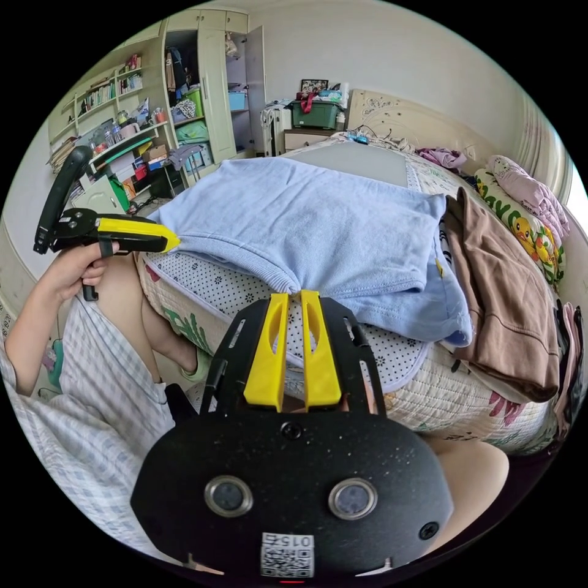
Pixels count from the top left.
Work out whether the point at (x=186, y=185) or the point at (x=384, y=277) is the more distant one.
The point at (x=186, y=185)
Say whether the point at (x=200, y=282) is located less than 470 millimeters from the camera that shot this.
Yes
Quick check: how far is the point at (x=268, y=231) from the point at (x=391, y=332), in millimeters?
Approximately 214 millimeters
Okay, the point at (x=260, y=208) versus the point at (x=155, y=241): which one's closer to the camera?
The point at (x=155, y=241)
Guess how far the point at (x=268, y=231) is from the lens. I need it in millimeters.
Approximately 241 millimeters
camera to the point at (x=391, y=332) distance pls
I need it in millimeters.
Approximately 177 millimeters
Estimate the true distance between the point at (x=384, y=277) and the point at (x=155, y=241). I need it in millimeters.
Approximately 333 millimeters
